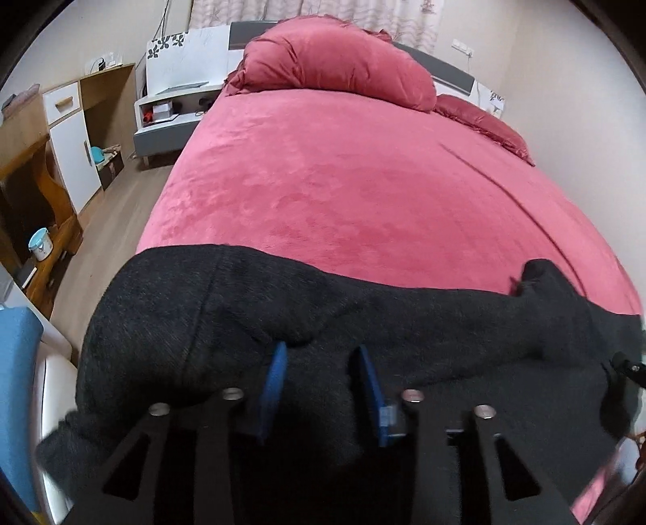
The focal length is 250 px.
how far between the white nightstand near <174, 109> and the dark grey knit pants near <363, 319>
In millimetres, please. ~1698 mm.
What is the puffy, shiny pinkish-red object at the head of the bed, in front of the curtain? It is a large pillow.
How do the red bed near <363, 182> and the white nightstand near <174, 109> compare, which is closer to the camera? The red bed.
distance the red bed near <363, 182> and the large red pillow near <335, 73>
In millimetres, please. ~751 mm.
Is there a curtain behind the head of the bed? Yes, a light patterned curtain hangs behind the head of the bed.
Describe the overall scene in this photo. A bedroom is seen from the foot of a bed with plush pink bedding and matching pillows. Black grippers with blue parts are over a dark garment or cloth lying across the near end of the bed. A bedside cabinet and a wooden desk with white fronts stand to the left, and a patterned curtain hangs behind the headboard.
